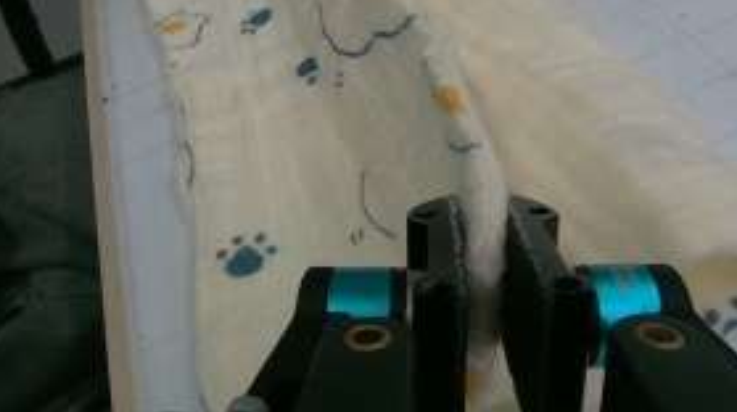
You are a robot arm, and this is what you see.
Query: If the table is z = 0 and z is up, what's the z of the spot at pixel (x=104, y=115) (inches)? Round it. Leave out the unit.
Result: 0
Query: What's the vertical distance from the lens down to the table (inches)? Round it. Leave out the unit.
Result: 5
